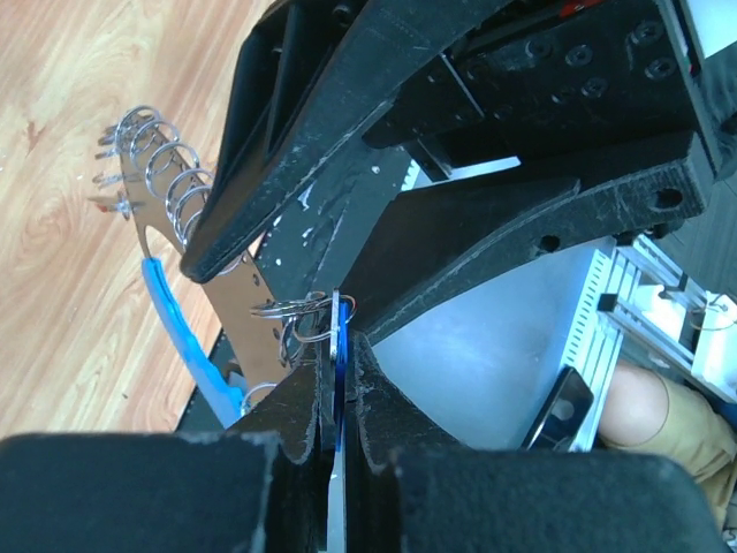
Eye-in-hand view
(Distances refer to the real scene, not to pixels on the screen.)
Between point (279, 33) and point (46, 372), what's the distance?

Approx. 0.358 metres.

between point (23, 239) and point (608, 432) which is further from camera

Point (608, 432).

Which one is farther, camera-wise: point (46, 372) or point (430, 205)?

Point (46, 372).

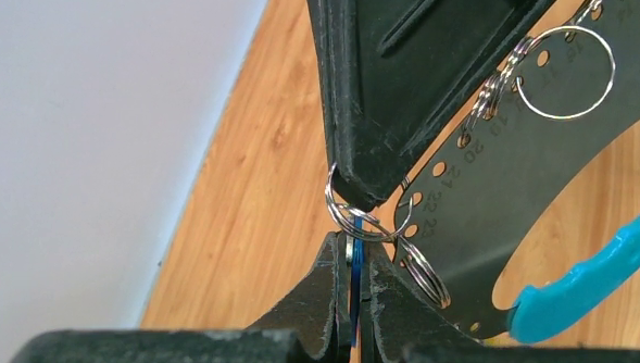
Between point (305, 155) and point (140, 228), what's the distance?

Approx. 0.285 metres.

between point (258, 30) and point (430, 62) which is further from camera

Point (258, 30).

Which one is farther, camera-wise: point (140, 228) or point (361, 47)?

Point (140, 228).

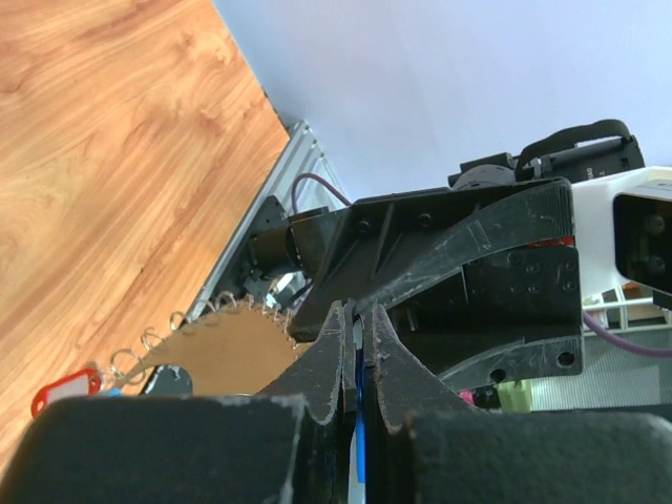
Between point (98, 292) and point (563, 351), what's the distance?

Approx. 0.380 metres.

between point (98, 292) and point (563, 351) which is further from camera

Point (98, 292).

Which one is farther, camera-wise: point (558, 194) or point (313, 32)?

Point (313, 32).

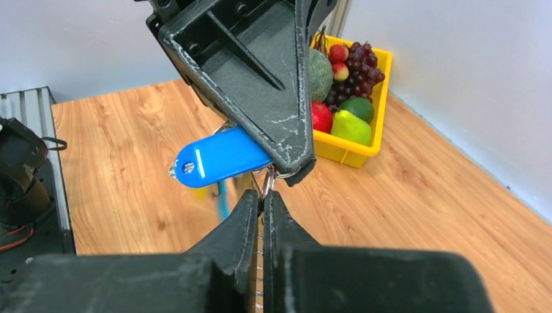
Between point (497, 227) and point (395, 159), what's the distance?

Approx. 0.197 metres.

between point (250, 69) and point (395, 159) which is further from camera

Point (395, 159).

